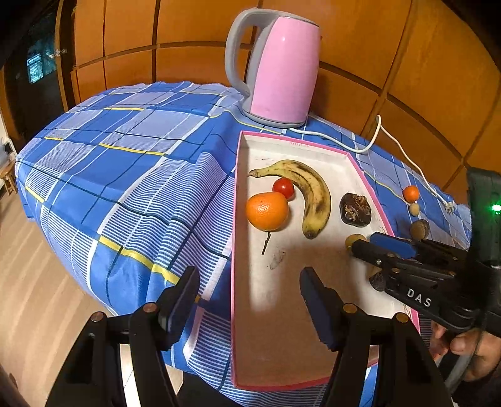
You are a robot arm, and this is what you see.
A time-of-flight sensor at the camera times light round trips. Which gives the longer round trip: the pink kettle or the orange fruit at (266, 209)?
the pink kettle
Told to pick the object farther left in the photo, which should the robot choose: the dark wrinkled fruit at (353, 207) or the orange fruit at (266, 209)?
the orange fruit
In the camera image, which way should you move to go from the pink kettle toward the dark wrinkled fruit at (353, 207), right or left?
right
